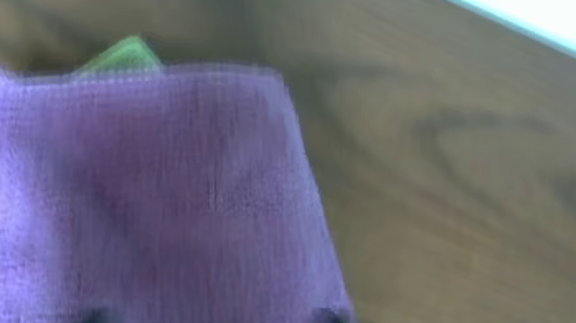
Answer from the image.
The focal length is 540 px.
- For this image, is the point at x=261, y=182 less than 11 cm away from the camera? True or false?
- False
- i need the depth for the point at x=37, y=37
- 26.2 cm
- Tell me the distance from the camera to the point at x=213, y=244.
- 19.8 cm
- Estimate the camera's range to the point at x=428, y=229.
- 33.9 cm
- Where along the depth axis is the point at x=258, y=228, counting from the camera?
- 20.7 cm
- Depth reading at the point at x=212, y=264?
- 19.6 cm
